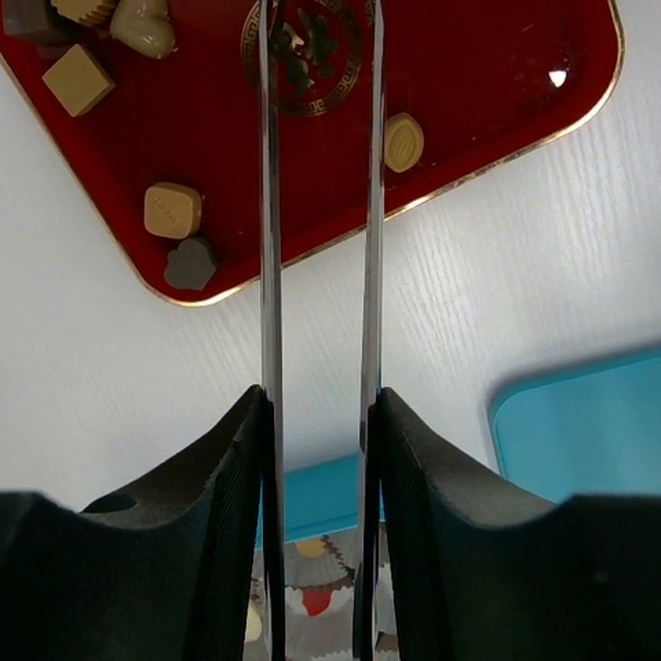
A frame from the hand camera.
Suppose the photo fades out column by column, beginning on the right. Is the tan square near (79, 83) gone before the middle of the picture?
no
Measuring horizontal pixel position from the image's left edge, is the gold emblem farther from that edge than the tan square?
yes
